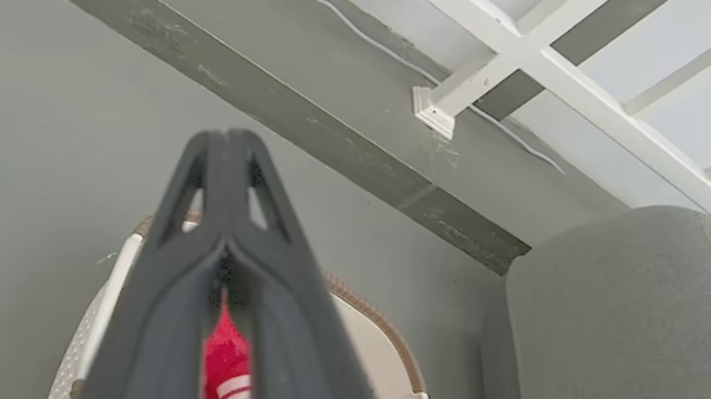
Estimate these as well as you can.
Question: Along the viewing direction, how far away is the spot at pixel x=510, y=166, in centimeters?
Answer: 108.4 centimeters

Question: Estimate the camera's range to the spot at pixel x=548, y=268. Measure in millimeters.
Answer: 773 millimeters

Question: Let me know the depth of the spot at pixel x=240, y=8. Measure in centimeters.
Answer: 80.2 centimeters

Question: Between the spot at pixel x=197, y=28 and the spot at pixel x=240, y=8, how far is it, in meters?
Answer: 0.103 meters

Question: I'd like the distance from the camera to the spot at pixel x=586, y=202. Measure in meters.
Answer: 1.204 meters

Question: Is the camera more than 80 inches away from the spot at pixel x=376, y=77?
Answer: nope

